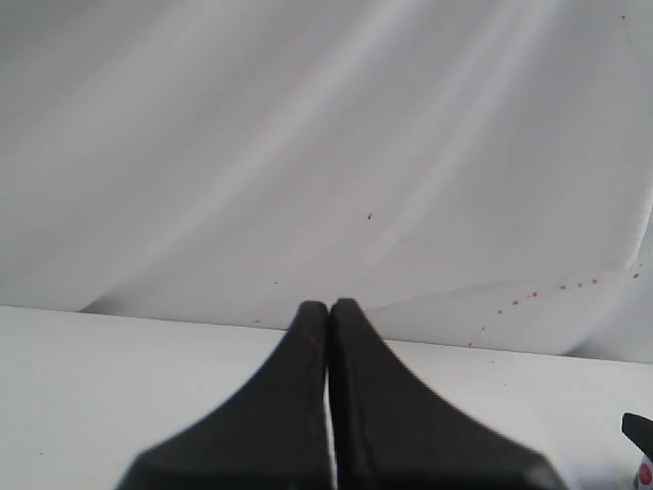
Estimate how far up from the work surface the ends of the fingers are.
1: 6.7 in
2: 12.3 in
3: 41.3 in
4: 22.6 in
2
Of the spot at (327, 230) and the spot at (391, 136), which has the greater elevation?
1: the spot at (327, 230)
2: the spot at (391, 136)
2
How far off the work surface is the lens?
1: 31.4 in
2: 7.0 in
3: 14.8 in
3
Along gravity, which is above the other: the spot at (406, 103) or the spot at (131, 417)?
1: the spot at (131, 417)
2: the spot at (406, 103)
2
